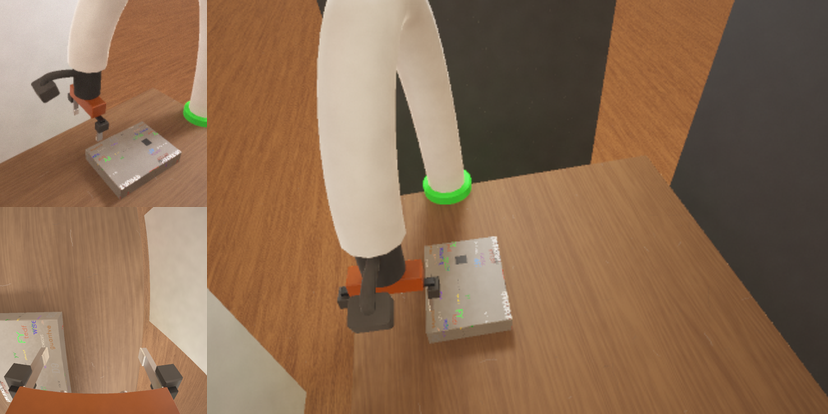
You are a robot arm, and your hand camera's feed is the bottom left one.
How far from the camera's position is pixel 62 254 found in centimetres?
14.6

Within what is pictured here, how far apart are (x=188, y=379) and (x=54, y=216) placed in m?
1.746

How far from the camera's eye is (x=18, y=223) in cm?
12.7

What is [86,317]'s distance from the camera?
170mm

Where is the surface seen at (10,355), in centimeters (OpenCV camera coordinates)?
(-11.3, 5.6, 14.1)

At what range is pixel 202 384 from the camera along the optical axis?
1.351m

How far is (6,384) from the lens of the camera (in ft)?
0.504

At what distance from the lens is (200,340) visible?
0.457 m

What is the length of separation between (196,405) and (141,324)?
7.883 ft

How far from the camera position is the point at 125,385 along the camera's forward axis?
20.9cm

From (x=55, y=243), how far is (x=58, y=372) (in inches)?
5.99

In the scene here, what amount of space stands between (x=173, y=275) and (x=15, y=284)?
67.1cm

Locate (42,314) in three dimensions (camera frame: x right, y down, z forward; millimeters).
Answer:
(-71, 4, 153)

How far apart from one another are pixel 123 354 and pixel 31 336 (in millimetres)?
123

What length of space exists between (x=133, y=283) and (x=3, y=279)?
0.539ft

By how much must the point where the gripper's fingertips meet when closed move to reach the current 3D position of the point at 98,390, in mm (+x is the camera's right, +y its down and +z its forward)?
(4, 92, 80)

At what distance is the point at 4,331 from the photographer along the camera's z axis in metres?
0.132

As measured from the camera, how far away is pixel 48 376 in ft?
0.507

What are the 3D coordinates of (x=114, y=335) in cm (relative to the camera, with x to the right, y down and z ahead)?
(1.4, 3.3, 18.0)
